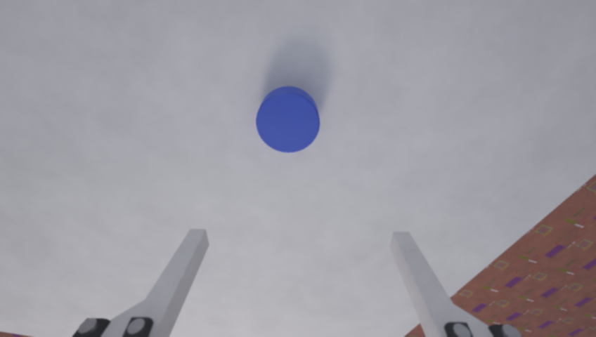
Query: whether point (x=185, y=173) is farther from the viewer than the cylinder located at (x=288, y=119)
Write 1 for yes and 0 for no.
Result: 1
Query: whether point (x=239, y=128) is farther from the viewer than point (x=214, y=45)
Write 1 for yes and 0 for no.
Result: 1
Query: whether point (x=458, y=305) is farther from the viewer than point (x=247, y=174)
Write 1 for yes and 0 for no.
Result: 1
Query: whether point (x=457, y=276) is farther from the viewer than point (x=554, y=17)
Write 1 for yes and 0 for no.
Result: 1
